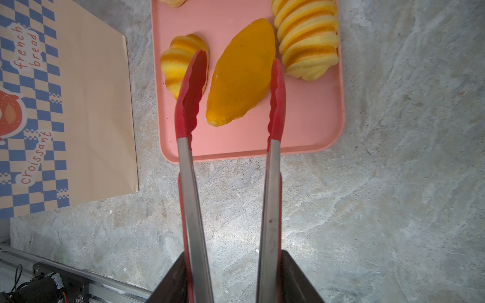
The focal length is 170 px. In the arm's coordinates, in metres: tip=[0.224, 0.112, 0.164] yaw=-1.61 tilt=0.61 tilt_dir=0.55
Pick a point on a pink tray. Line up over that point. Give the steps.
Pink tray: pixel (214, 19)
Going straight down, the gripper lands at: (231, 261)
Error right in the image ~ -0.079 m
Error up in the image ~ 0.258 m
Image right, in the arm's axes = (cos(yaw), sin(yaw)) = (cos(-1.61), sin(-1.61)) = (-0.039, -0.999)
Image up, in the arm's axes = (-sin(yaw), cos(yaw)) = (0.999, -0.039)
Move = error right * image right + error up * image up = -0.079 * (-0.039, -0.999) + 0.258 * (0.999, -0.039) = (0.261, 0.069) m
Goal = tip + move = (0.224, 0.112) + (0.261, 0.069) = (0.485, 0.181) m
Distance to move = sqrt(0.261**2 + 0.069**2) = 0.270 m
Lined up before the move (within 0.02 m)? 0.270 >= 0.02, so no
